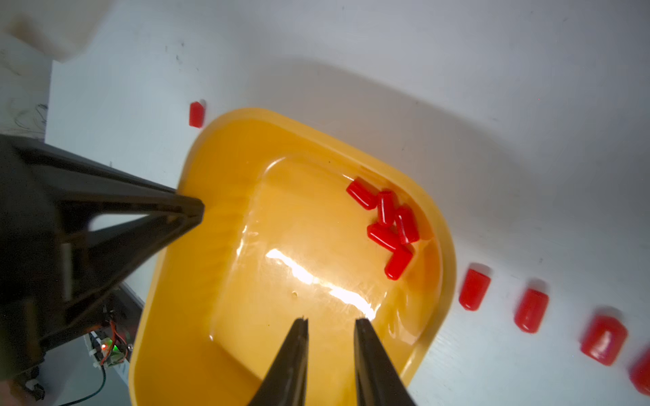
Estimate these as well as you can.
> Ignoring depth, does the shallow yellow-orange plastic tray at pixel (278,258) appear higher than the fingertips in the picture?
Yes.
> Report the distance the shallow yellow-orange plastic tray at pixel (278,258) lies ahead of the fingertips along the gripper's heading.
The remaining forward travel before the fingers are even with the shallow yellow-orange plastic tray at pixel (278,258) is 9.9 centimetres.
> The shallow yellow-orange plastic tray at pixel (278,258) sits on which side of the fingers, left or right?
To reach the shallow yellow-orange plastic tray at pixel (278,258), the hand has to go left.
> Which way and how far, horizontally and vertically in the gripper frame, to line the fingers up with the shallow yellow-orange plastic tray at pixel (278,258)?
To line the gripper up with the shallow yellow-orange plastic tray at pixel (278,258) in its own frame, it should move 4.2 centimetres to the left and 4.6 centimetres down.
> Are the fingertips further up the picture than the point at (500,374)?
Yes.
